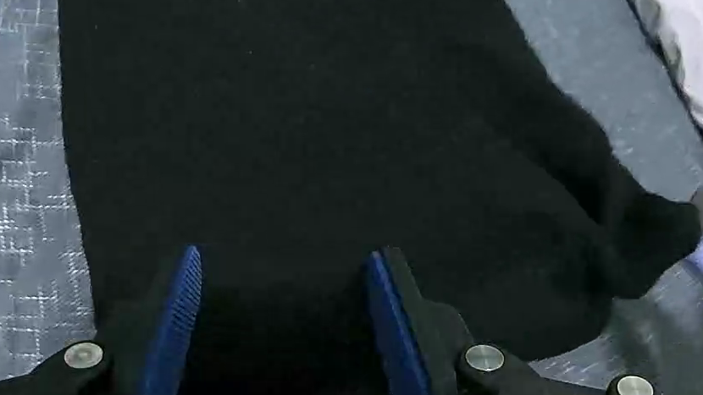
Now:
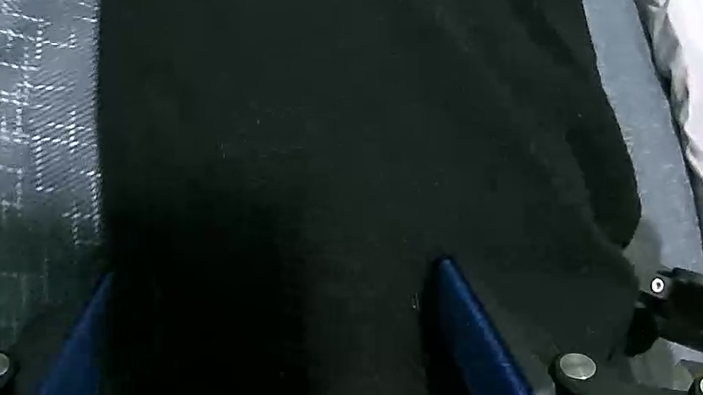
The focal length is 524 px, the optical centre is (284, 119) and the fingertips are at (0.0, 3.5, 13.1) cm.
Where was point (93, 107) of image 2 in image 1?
[76, 181]
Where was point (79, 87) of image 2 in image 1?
[62, 169]
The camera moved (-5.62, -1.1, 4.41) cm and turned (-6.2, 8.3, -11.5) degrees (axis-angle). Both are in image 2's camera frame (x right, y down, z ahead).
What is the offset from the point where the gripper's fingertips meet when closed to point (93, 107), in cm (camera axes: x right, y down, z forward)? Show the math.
In image 1: (76, 181)
Lens distortion: too large to triangulate
Depth ≈ 12.2 cm
Right of the camera ≈ -4.7 cm
Down from the camera ≈ -0.3 cm
Offset = (right, down, depth) − fingertips = (-4.7, -0.3, 12.2) − (0.0, 3.5, 13.1) = (-4.7, -3.8, -0.9) cm
Between the fingers? no
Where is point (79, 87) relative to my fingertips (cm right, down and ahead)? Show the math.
In image 1: (62, 169)
Lens distortion: too large to triangulate
Depth ≈ 12.1 cm
Right of the camera ≈ -5.0 cm
Down from the camera ≈ -0.8 cm
Offset = (right, down, depth) − fingertips = (-5.0, -0.8, 12.1) − (0.0, 3.5, 13.1) = (-5.0, -4.3, -1.0) cm
Between the fingers? no
